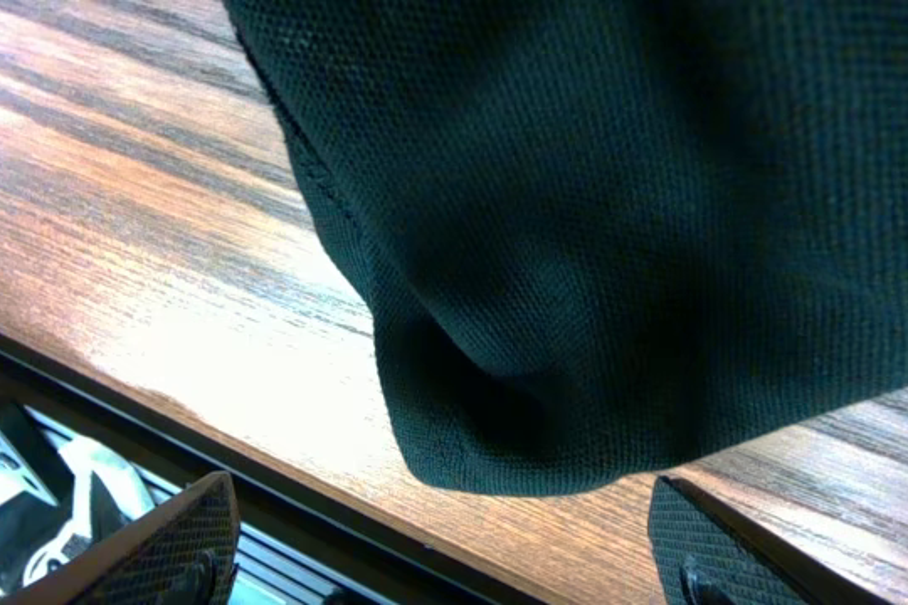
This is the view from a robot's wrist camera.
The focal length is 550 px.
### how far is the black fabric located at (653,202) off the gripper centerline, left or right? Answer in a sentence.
In the left-right direction, the black fabric located at (653,202) is displaced from the claw by 2.6 centimetres to the right.

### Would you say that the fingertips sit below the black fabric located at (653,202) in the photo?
Yes.

